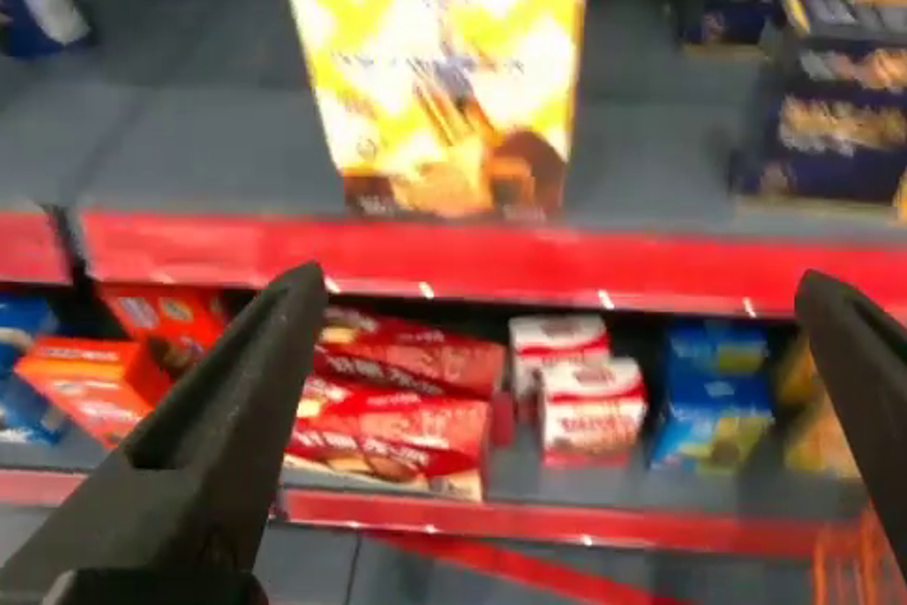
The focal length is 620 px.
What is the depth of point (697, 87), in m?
0.42
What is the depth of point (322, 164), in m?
0.36
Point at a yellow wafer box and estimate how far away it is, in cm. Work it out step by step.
Location: (434, 89)
Edges: (314, 93), (575, 93)
Size in the image = 575 - 314 = 261 px
True size ≈ 11.3 cm
Distance from the camera = focal length * true size / size in the image = 620 * 11.3 / 261 = 26.8 cm
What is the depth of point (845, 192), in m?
0.33
